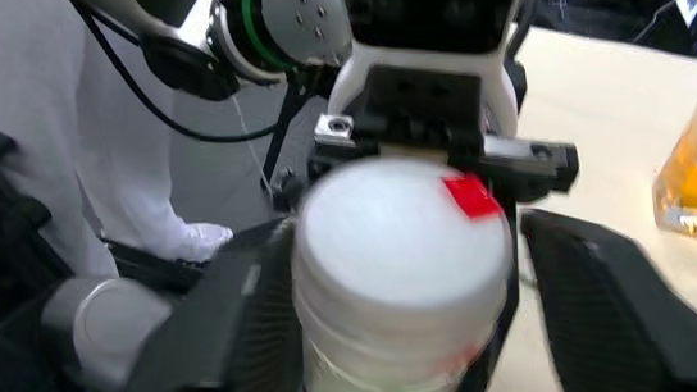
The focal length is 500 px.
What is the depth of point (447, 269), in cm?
8.4
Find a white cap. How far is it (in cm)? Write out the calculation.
Position in the image: (399, 274)
Edge pixels: (294, 270), (509, 270)
Apparent size = 509 - 294 = 215 px
Actual size: about 3.8 cm
Depth = focal length * actual size / apparent size = 500 * 3.8 / 215 = 8.8 cm
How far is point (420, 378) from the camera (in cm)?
8.8
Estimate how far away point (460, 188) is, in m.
0.10
